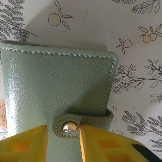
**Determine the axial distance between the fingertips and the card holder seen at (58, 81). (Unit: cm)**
0.5 cm

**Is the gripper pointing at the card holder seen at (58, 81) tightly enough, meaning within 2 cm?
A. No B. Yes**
A.

